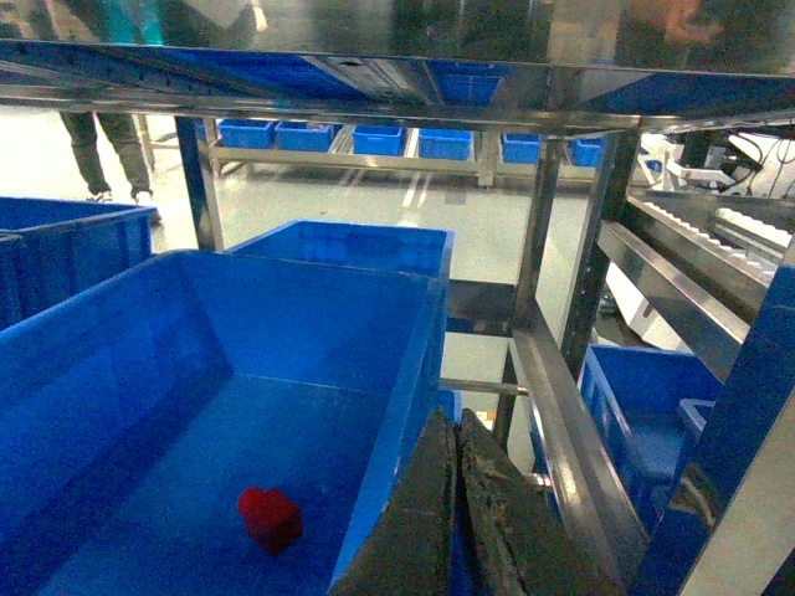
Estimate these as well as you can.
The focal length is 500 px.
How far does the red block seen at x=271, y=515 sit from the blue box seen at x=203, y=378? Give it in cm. Looks like 28.5 centimeters.
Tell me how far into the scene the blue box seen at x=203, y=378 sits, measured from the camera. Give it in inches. It's 24.9 inches away.
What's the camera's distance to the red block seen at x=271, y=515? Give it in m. The red block seen at x=271, y=515 sits about 0.403 meters away.
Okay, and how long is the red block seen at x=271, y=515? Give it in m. It comes to about 0.058 meters.
